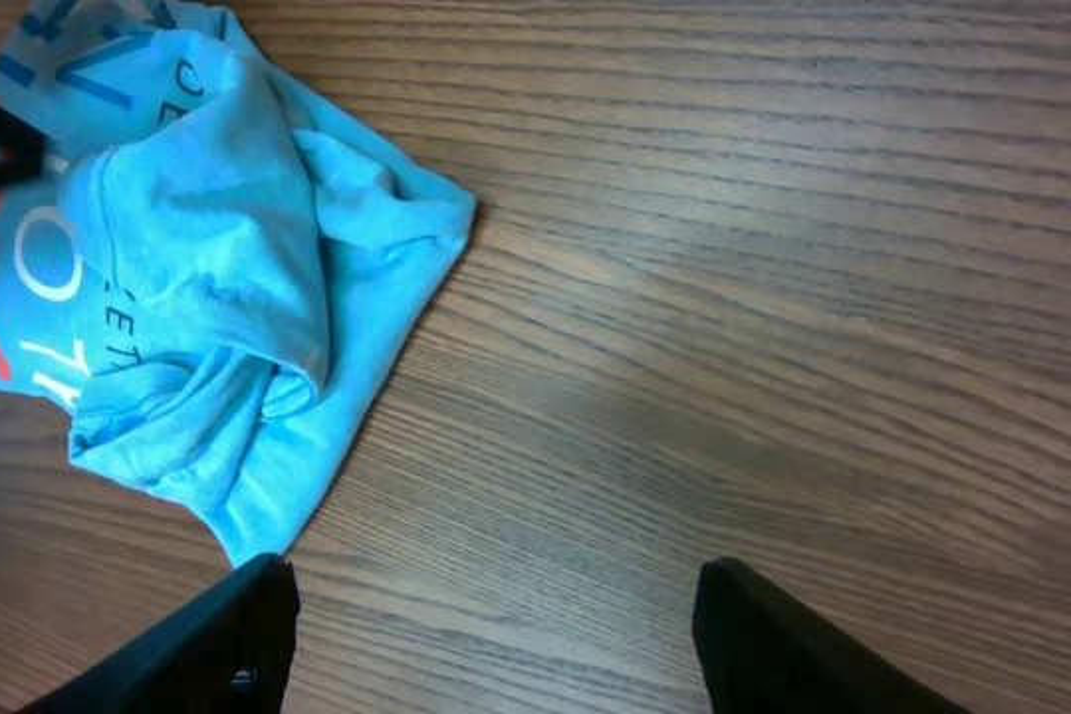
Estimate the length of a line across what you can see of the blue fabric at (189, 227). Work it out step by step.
Real size ≈ 17.7 cm
Opposite edges: (73, 415), (285, 75)
Apparent size = √((285 - 73)² + (415 - 75)²) = 401 px
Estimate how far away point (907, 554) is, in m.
0.24
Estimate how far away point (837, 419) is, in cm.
23.9
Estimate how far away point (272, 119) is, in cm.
24.5
